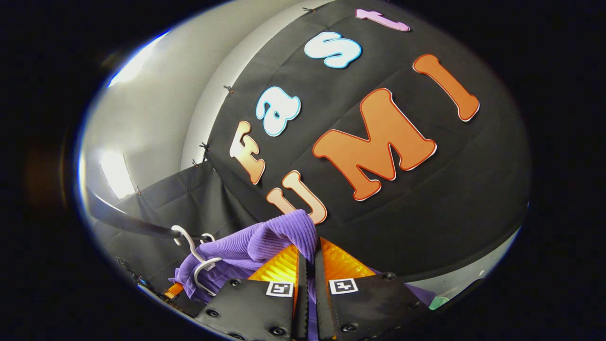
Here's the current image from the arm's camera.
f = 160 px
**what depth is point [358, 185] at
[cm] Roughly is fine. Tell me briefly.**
Looking through the camera, point [358, 185] is about 55 centimetres away.

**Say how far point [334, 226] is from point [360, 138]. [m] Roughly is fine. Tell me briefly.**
The real-world distance between point [334, 226] and point [360, 138] is approximately 0.48 metres.

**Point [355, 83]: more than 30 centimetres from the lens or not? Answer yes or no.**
Yes.

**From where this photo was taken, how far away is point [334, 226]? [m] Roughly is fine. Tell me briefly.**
From where the picture was taken, point [334, 226] is about 0.69 metres away.

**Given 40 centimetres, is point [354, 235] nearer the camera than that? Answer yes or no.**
No.

